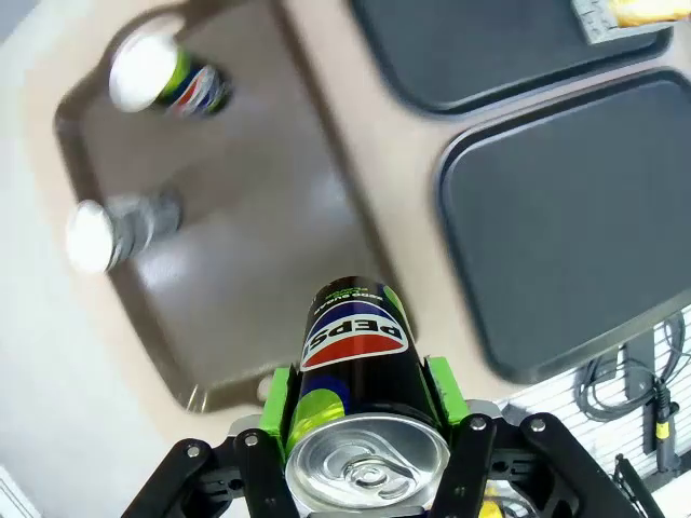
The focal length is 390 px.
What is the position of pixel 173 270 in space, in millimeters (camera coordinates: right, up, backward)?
(-180, -7, -383)

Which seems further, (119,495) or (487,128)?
(119,495)

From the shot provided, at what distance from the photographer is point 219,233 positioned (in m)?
0.366

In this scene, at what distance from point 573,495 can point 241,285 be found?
349 millimetres

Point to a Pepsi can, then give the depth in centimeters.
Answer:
(355,340), 13.6 centimeters

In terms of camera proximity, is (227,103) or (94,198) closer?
(227,103)

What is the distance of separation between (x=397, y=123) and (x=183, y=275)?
10.23 inches

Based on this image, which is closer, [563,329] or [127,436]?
[563,329]

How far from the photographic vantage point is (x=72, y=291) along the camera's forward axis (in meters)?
0.411

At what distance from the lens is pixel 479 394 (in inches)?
15.40

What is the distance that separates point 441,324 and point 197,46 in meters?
0.361

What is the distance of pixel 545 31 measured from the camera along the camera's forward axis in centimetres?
28.2

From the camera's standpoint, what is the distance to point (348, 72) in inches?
12.49

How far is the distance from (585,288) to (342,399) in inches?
13.47

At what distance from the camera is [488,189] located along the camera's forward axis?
0.331m

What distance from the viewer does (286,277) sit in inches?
14.65

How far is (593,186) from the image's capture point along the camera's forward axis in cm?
31.8

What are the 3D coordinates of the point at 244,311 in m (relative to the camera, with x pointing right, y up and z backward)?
(-0.103, -0.048, -0.387)
